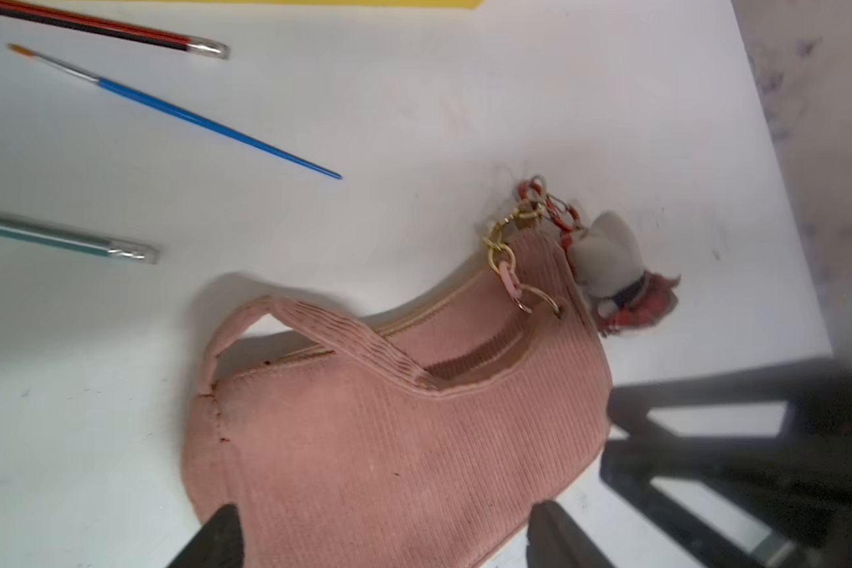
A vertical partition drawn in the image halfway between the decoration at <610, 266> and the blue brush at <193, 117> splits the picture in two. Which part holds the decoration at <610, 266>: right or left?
Right.
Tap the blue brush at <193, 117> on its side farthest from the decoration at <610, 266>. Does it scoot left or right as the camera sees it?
Right.
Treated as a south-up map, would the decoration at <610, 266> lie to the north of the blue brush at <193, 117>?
Yes.
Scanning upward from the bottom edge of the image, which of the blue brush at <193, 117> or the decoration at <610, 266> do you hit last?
The blue brush.
